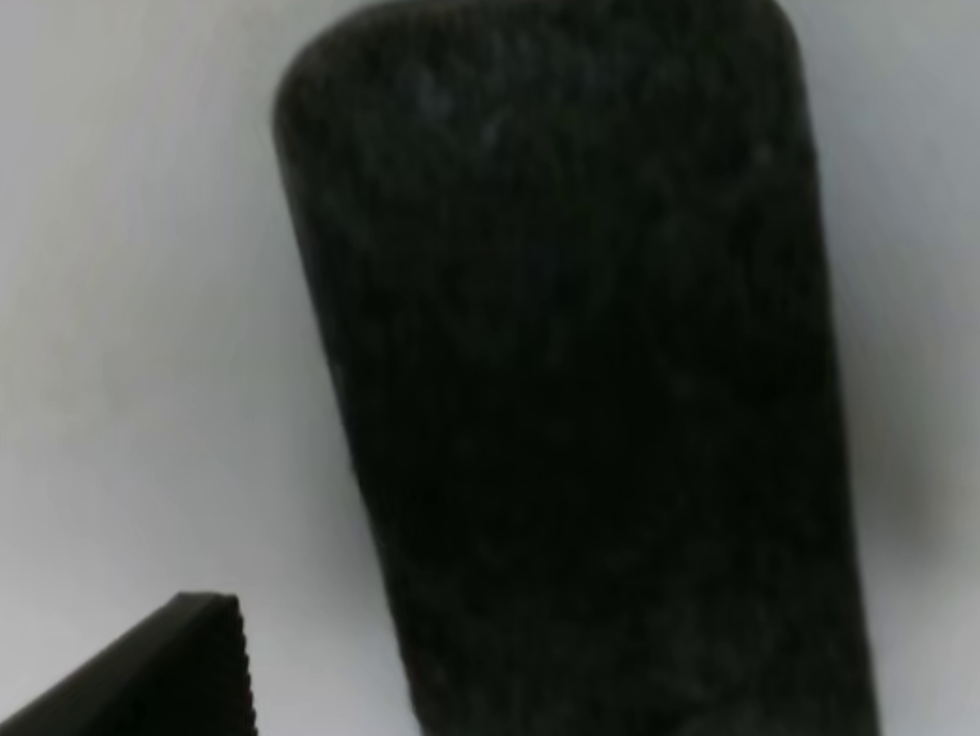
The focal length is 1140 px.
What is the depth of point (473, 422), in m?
0.120
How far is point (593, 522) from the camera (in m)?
0.124
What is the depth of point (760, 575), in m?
0.127
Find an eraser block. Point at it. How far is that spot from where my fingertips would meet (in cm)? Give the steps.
Where the fingertips would meet: pixel (641, 620), depth ≈ 12.4 cm
Eraser block: pixel (582, 375), depth ≈ 11.9 cm
Forward = object depth - fingertip depth = 11.9 - 12.4 = -0.5 cm
Right of the fingertips ≈ -0.6 cm
Down from the fingertips ≈ -2.7 cm
Total distance = √(forward² + right² + down²) = √((-0.5)² + (-0.6)² + (-2.7)²) = 2.8 cm
